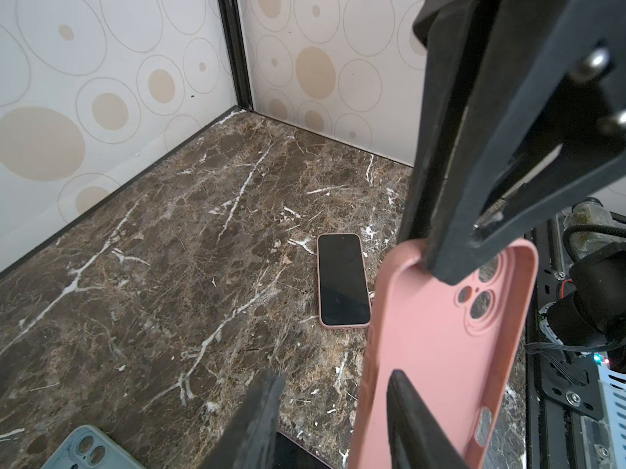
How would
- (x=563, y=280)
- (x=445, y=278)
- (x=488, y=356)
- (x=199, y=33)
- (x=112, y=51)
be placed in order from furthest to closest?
(x=199, y=33)
(x=112, y=51)
(x=563, y=280)
(x=488, y=356)
(x=445, y=278)

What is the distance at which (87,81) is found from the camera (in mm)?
453

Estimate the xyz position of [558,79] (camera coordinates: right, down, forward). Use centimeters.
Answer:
(5.8, -3.4, 5.8)

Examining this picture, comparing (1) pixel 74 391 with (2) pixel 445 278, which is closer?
(2) pixel 445 278

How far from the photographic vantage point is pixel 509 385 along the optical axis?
12.49 inches

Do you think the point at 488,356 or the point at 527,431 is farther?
the point at 527,431

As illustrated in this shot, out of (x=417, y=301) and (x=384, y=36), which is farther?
(x=384, y=36)

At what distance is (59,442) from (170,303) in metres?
0.157

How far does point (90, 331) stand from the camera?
14.24 inches

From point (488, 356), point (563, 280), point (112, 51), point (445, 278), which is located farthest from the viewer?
point (112, 51)

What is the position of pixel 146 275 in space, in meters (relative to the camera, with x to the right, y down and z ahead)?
(-0.245, 0.057, 0.410)

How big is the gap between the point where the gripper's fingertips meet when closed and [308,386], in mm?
256

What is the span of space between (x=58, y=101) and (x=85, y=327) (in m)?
0.324

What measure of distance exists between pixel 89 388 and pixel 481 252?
42.5cm

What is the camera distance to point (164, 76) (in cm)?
55.2

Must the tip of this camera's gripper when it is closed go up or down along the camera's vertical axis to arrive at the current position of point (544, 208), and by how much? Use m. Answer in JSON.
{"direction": "up", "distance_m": 0.059}

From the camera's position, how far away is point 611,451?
10.71 inches

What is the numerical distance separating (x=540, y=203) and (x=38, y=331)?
52.3cm

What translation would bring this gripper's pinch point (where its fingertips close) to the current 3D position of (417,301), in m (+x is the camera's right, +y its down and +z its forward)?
(0.034, -0.027, 0.005)

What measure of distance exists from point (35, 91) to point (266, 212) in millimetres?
356

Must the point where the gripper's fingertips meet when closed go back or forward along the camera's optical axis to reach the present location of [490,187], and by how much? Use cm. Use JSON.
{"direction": "back", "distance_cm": 2.2}

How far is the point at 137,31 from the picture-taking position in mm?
485

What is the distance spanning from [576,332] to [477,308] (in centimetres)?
32.8

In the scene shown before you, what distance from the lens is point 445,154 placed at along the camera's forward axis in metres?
0.087

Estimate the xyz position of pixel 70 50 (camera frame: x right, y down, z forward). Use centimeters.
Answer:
(-36.0, -25.8, 42.1)

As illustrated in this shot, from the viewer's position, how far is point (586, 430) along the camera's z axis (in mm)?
284

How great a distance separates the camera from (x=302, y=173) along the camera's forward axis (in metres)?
0.549
